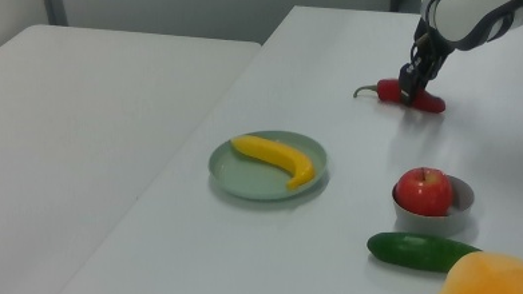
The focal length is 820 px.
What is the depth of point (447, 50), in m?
1.368
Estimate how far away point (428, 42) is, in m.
1.361
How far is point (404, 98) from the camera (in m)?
1.465
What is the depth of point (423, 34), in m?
1.360
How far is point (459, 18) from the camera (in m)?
1.166
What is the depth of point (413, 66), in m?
1.389
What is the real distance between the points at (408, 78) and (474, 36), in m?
0.228
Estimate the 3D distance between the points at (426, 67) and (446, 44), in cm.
6.6
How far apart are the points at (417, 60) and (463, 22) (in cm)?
22.9
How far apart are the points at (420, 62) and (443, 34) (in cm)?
19.0
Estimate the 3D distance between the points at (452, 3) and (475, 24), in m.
0.046
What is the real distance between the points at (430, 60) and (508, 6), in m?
0.295
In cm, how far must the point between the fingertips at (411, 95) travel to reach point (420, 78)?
7.5
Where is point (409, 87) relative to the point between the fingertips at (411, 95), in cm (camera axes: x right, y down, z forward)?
-1.9, 0.0, -8.5
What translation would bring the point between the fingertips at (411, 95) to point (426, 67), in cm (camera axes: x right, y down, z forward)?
0.9, -3.5, -8.4
